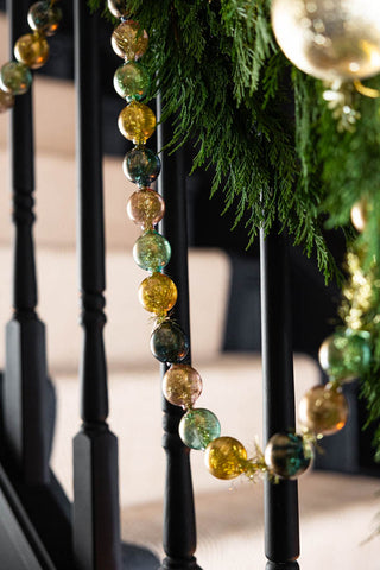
Depth order question: does the glass bauble near column 323, row 410 come after the gold bauble near column 158, row 293 going away from the camera?
A) No
B) Yes
A) No
Depth order question: does the point at column 273, row 201 come after the green bauble near column 346, row 354 going away from the camera?
A) Yes
B) No
A) Yes
Depth order question: does the point at column 151, row 163 come after the point at column 359, row 207 going away from the camera?
A) Yes
B) No
A) Yes
Kindly provide the distance between the point at column 151, row 163 and the glass bauble near column 323, row 410.
A) 63.4 inches
B) 23.8 inches
C) 14.6 inches
D) 38.8 inches
C) 14.6 inches
Please tell me the depth of the point at column 96, row 183 as seen from the camera.
A) 10.7 inches
B) 22.9 inches
C) 49.0 inches
C) 49.0 inches
How much distance lies between the green bauble near column 346, row 354 and the gold bauble near column 158, row 293, point to point?
A) 6.1 inches
B) 22.3 inches
C) 11.6 inches
C) 11.6 inches
